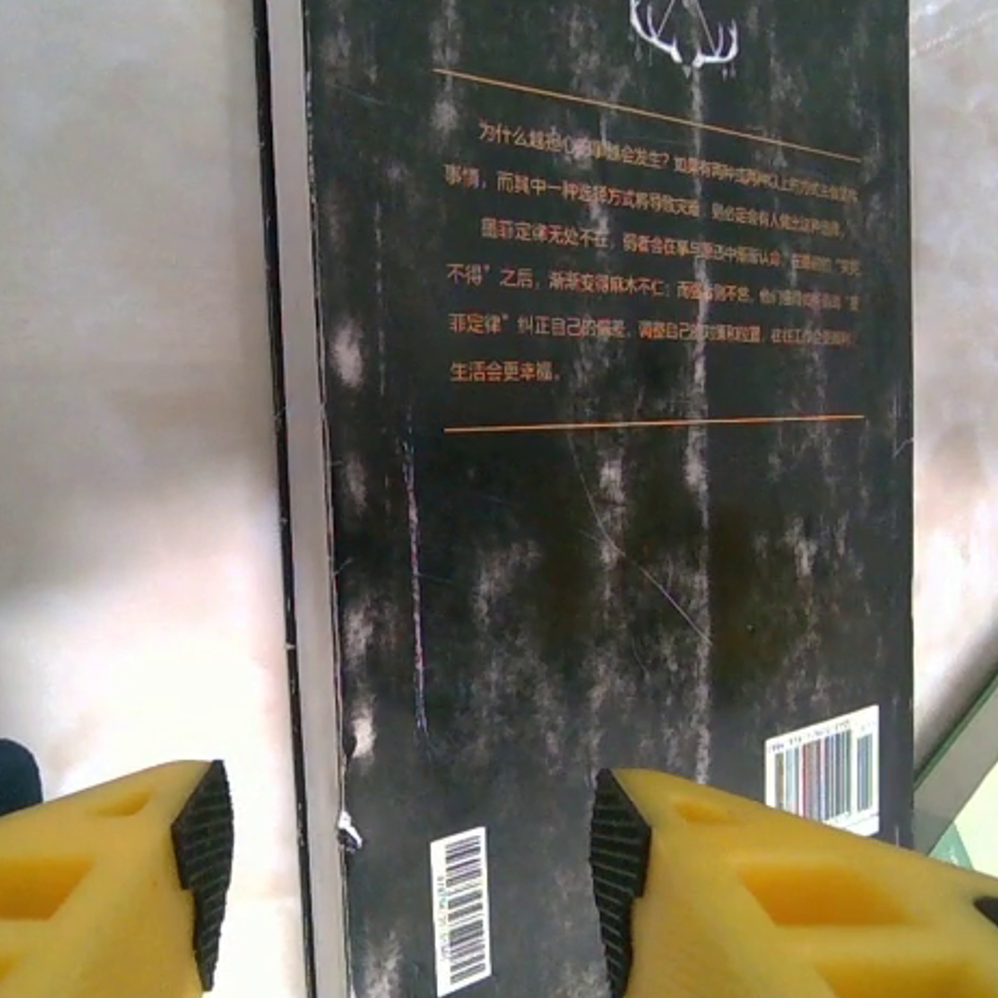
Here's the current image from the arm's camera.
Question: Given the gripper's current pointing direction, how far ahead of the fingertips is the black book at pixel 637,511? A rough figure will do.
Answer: 6 centimeters

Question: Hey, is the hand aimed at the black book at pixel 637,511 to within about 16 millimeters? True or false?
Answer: False

